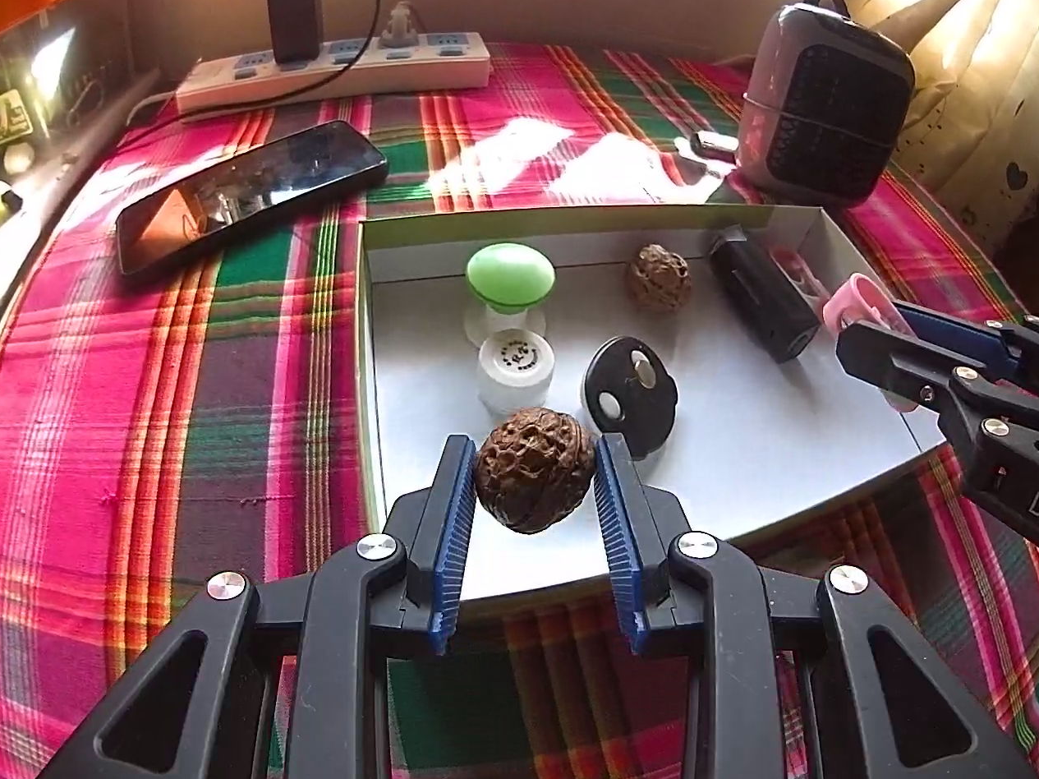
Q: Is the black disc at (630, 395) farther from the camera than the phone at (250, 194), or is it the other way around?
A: the phone
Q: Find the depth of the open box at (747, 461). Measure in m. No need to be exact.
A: ~0.18 meters
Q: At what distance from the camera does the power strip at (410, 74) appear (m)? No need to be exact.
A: ~0.34 meters
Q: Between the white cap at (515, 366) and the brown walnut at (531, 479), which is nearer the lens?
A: the brown walnut
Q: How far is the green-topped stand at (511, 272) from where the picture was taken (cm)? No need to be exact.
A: ~18 centimeters
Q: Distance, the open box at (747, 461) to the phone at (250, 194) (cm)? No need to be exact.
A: ~27 centimeters
